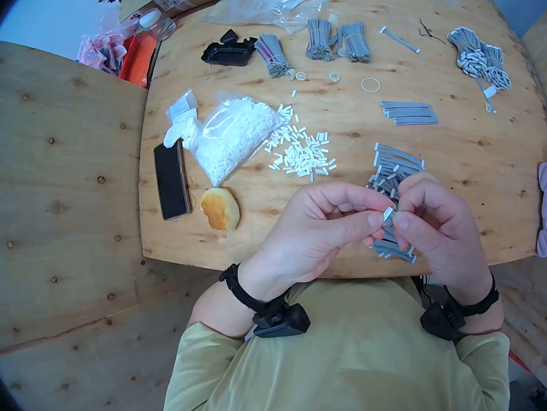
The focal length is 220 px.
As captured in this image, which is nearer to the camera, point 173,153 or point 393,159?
point 393,159

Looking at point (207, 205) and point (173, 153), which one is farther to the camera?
point (173, 153)

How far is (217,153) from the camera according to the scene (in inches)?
13.79

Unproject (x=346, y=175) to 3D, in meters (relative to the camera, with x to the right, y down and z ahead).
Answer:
(0.115, -0.048, 0.335)

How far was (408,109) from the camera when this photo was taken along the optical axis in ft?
0.958

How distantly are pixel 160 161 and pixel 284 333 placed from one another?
0.407 m

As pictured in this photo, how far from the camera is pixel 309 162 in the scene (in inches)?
13.70

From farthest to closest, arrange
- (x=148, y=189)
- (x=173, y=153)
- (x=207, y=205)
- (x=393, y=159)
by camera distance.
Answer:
(x=148, y=189) > (x=173, y=153) > (x=207, y=205) > (x=393, y=159)

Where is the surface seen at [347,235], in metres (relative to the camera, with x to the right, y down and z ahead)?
(0.056, 0.023, 0.160)

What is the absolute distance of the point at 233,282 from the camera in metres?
0.220

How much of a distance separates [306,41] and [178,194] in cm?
39.6

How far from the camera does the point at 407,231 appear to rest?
0.484 ft

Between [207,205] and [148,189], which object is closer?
[207,205]

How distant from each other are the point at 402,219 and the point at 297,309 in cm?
14.1

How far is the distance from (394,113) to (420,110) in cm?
5.1

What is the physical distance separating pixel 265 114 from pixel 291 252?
25.2cm

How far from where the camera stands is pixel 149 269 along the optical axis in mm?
492

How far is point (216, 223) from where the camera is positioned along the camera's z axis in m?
0.359

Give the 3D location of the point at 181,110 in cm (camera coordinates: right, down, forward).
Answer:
(-19.6, -19.9, 40.5)

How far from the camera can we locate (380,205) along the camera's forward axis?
0.163m

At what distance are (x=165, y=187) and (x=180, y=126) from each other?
0.129m

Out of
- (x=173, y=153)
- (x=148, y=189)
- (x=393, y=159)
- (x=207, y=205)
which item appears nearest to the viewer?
(x=393, y=159)

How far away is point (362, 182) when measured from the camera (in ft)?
1.069
